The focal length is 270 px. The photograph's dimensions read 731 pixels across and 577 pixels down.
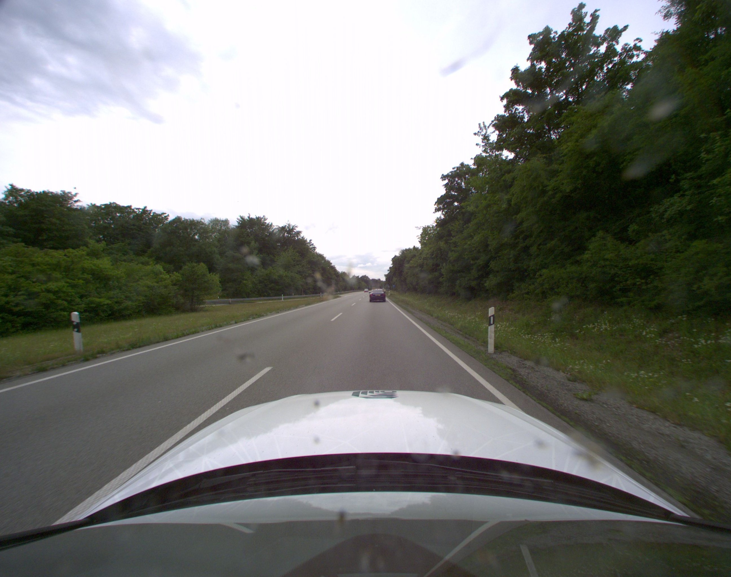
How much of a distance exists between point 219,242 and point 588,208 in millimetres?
68559

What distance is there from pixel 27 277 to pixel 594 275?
1016 inches

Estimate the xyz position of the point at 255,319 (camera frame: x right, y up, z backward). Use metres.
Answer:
(-6.13, -1.72, -14.62)

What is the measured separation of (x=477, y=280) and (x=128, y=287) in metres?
26.6

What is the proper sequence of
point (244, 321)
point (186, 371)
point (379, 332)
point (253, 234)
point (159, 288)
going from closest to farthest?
point (186, 371) < point (379, 332) < point (244, 321) < point (159, 288) < point (253, 234)

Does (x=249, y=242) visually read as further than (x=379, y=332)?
Yes

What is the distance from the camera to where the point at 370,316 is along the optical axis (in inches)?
592

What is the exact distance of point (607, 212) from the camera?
10.1 m

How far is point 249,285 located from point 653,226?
175 ft

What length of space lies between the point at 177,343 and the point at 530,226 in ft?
46.3

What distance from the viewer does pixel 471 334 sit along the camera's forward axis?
8.79 metres

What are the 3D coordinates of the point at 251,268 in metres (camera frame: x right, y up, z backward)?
(-28.31, 4.20, -64.85)

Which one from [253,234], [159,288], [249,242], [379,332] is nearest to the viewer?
[379,332]

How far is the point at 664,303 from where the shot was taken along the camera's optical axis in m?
6.89

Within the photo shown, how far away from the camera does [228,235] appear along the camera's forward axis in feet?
212

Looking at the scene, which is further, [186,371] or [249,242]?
[249,242]

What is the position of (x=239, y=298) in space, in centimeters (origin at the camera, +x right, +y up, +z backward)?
(-2447, -210, -5116)

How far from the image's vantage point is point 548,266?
11.3 m

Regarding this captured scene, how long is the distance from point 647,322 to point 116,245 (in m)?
64.8

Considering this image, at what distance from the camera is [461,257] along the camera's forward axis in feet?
66.3

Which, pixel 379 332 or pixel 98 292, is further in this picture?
pixel 98 292

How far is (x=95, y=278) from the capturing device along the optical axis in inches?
749

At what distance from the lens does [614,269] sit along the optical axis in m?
8.09
